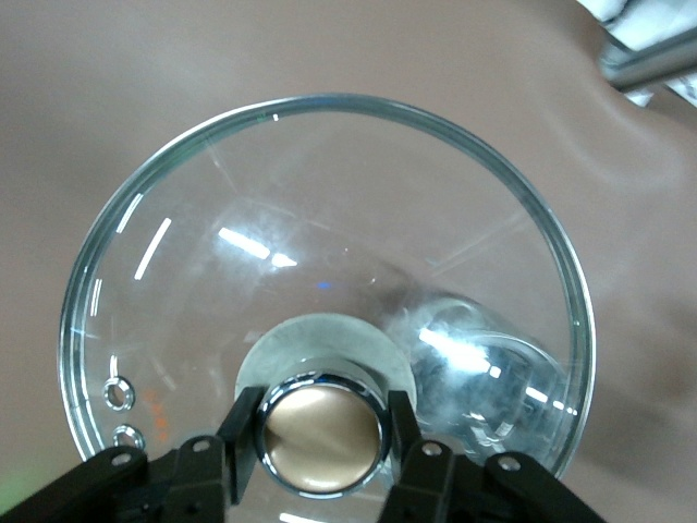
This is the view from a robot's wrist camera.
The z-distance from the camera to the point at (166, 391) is 0.201 m.
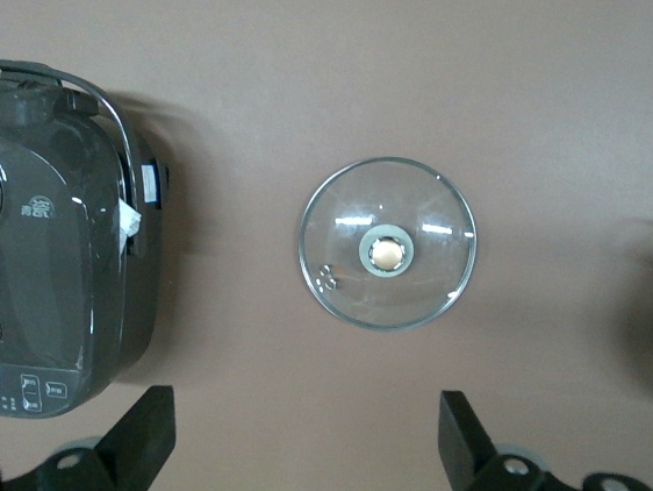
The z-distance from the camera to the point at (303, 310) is 0.644 m.
